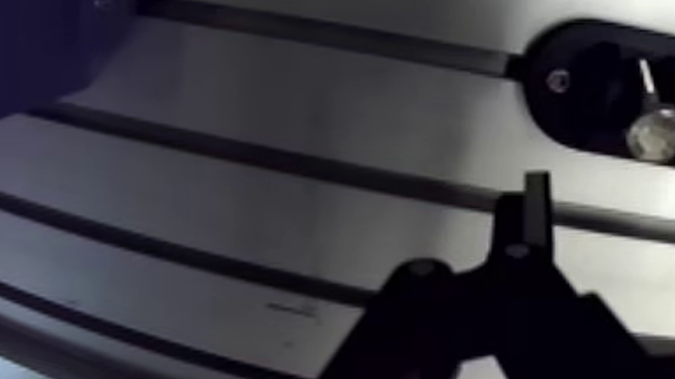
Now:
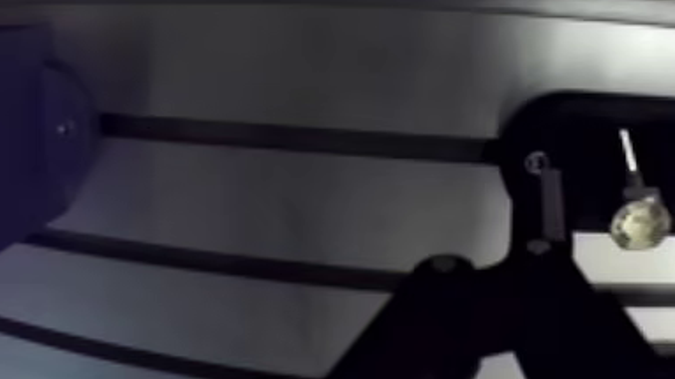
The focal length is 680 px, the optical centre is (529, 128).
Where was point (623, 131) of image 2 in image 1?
[642, 60]
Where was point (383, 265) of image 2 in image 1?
[394, 166]
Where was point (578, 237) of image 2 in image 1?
[587, 162]
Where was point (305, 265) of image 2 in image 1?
[318, 162]
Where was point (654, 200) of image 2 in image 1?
[671, 114]
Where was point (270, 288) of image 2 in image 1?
[281, 181]
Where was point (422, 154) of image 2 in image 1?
[448, 64]
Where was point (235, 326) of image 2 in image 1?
[239, 218]
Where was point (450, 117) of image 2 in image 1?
[481, 30]
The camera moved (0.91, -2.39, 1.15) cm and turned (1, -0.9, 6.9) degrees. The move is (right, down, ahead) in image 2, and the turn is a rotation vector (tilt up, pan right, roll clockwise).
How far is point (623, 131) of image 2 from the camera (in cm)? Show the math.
Match in image 1: (642, 60)
Lens distortion: small
Corrected for the turn = (642, 60) rotated by (-1, 0.9, -6.9) degrees = (644, 58)
Parallax in y = 58 − 131 = -73 px
Pixels from centre = 58 − 128 = -70 px
Depth = (focal length × move down − pixels from centre × move ahead) ÷ parallax = (680 × (-2.39) − (-70) × 1.15) ÷ (-73) = (-1625.2 − (-80.5)) ÷ (-73) = -1544.7 ÷ (-73) = 21.2 cm
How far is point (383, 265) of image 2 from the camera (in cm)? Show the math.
Match in image 1: (394, 166)
Lens distortion: small
Corrected for the turn = (394, 166) rotated by (-1, 0.9, -6.9) degrees = (411, 193)
Parallax in y = 193 − 265 = -72 px
Pixels from centre = 193 − 128 = 65 px
Depth = (focal length × move down − pixels from centre × move ahead) ÷ parallax = (680 × (-2.39) − 65 × 1.15) ÷ (-72) = (-1625.2 − 74.75) ÷ (-72) = -1699.95 ÷ (-72) = 23.6 cm
